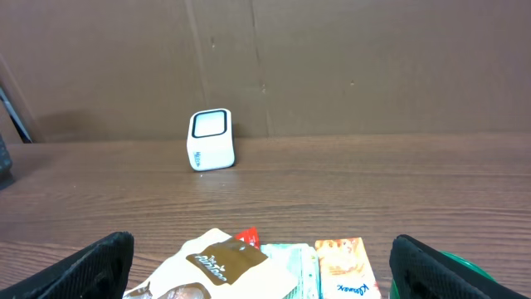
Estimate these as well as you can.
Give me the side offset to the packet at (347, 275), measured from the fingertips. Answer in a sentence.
Measured left/right from the fingertips, the packet at (347, 275) sits 80mm right.
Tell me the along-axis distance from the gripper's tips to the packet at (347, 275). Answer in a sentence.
The gripper's remaining advance to be level with the packet at (347, 275) is 113mm.
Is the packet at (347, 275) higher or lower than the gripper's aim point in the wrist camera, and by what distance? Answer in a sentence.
The TCP, moving up or down in the tool frame to center on the packet at (347, 275), needs to go 147mm down.
